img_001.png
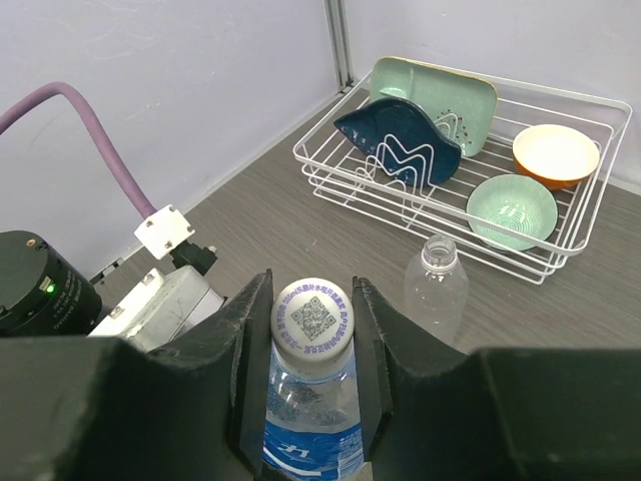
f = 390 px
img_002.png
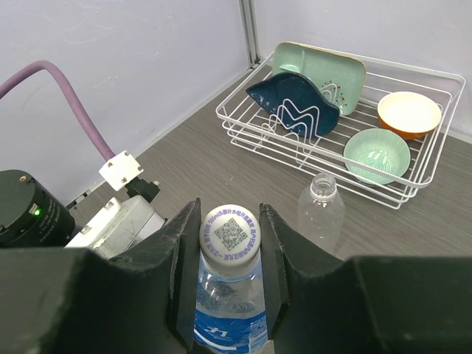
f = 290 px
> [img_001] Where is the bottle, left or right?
right
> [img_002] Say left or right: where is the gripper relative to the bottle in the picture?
left
